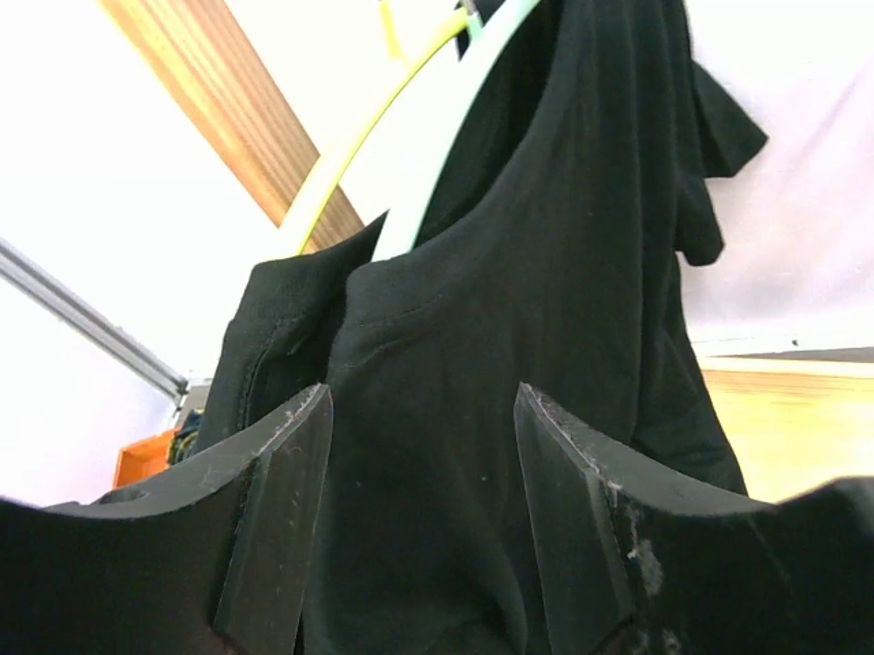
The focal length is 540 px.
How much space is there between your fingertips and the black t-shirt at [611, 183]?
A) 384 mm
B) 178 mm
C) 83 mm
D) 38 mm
B
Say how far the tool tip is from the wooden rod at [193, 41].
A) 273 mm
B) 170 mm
B
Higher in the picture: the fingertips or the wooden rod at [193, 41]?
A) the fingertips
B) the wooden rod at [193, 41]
B
